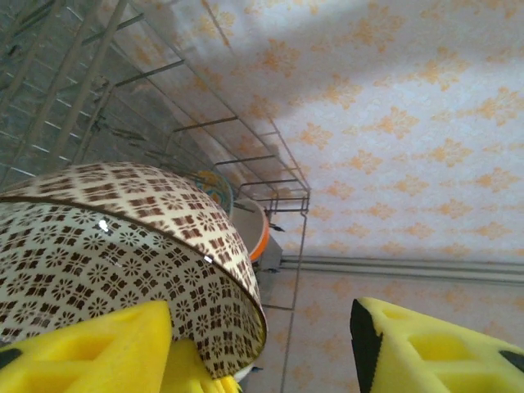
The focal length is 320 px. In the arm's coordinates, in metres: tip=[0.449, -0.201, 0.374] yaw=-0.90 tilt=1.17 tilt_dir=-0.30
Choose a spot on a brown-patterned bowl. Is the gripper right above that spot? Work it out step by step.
Brown-patterned bowl: pixel (150, 198)
Where the gripper would land: (51, 286)
Gap right in the image ≈ -0.017 m, ignoring height (the point only appears right of the landing spot because of the viewpoint)
Gap up in the image ≈ 0.035 m
Image right, in the arm's axes = (cos(yaw), sin(yaw)) = (cos(-0.90), sin(-0.90)) = (0.622, -0.783)
Image up, in the arm's axes = (-sin(yaw), cos(yaw)) = (0.783, 0.622)
Move = gap right · image right + gap up · image up = -0.017 · (0.622, -0.783) + 0.035 · (0.783, 0.622) = (0.017, 0.035) m
New position = tip + move = (0.449, -0.201) + (0.017, 0.035) = (0.466, -0.166) m
Length of the move = √(0.017² + 0.035²) = 0.039 m
Lined up (within 0.02 m)? 0.039 ≥ 0.02, so no
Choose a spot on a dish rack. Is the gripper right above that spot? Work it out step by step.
Dish rack: pixel (79, 104)
Where the gripper would land: (51, 286)
Gap right in the image ≈ 0.011 m
Gap up in the image ≈ 0.091 m
Image right, in the arm's axes = (cos(yaw), sin(yaw)) = (cos(-0.90), sin(-0.90)) = (0.622, -0.783)
Image up, in the arm's axes = (-sin(yaw), cos(yaw)) = (0.783, 0.622)
Move = gap right · image right + gap up · image up = 0.011 · (0.622, -0.783) + 0.091 · (0.783, 0.622) = (0.078, 0.048) m
New position = tip + move = (0.449, -0.201) + (0.078, 0.048) = (0.527, -0.153) m
Length of the move = √(0.078² + 0.048²) = 0.092 m
Lined up (within 0.02 m)? 0.092 ≥ 0.02, so no
